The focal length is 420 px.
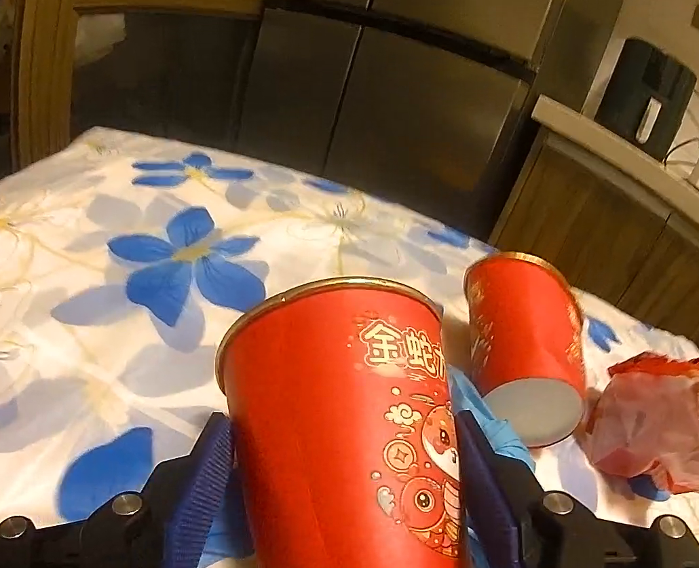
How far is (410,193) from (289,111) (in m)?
0.38

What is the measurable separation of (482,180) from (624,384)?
61.3cm

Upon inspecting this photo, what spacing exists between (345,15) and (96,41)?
57.1 cm

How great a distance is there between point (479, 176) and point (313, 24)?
525 millimetres

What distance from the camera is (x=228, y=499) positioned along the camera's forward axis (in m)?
0.12

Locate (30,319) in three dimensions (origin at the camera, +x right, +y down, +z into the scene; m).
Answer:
(-0.145, 0.013, 0.150)

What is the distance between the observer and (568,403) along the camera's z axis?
157 mm

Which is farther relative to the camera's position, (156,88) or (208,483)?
(156,88)

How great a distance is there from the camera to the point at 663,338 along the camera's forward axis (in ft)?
1.28

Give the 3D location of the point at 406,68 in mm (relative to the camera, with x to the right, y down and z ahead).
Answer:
(112, -424, 740)

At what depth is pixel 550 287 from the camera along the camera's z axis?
0.663 ft

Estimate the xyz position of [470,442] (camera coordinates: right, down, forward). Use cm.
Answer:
(3.0, 3.9, 9.6)

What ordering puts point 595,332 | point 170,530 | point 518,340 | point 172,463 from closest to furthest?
point 170,530, point 172,463, point 518,340, point 595,332

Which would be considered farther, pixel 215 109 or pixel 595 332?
pixel 215 109

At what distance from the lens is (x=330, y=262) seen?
263 mm

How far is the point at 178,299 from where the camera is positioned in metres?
0.19

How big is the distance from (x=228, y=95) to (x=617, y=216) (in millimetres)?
1035

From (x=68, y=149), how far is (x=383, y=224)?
1.058 ft

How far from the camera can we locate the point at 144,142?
1.183 feet

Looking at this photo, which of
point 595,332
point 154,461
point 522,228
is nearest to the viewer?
point 154,461

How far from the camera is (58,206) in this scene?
22.8 centimetres

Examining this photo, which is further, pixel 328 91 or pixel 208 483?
pixel 328 91

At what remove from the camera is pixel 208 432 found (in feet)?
0.32
